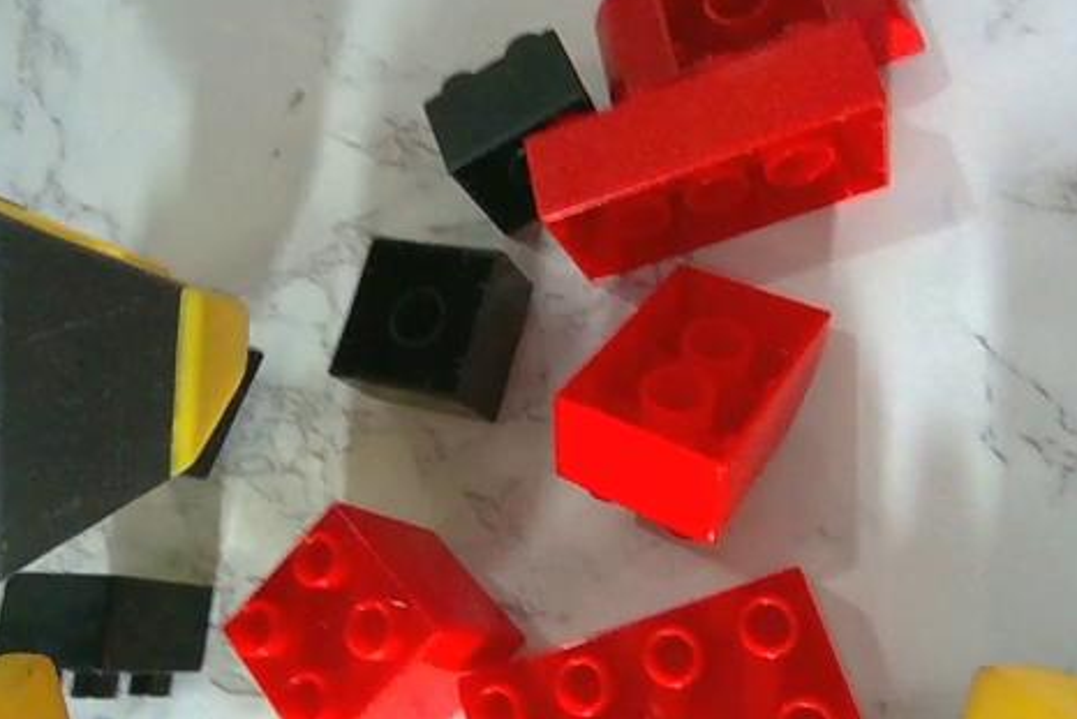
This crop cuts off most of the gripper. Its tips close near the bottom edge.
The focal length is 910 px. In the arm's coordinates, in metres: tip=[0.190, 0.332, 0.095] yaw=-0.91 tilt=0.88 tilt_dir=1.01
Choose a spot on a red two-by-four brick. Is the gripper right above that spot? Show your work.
Red two-by-four brick: pixel (671, 717)
Spot straight below the gripper: (660, 713)
Gap right in the picture ≈ 0.001 m
Gap up in the picture ≈ -0.001 m
Picture right, in the arm's axes = (cos(yaw), sin(yaw)) = (cos(-0.91), sin(-0.91)) = (0.614, -0.790)
Picture up, in the arm's axes = (-sin(yaw), cos(yaw)) = (0.790, 0.614)
Move = gap right × picture right + gap up × picture up = 0.001 × (0.614, -0.790) + (-0.001) × (0.790, 0.614) = (0.000, -0.001) m
Goal = tip + move = (0.190, 0.332) + (0.000, -0.001) = (0.190, 0.331) m
Distance to move = √(0.000² + (-0.001)²) = 0.001 m
Lined up (within 0.02 m)? 0.001 < 0.02, so yes
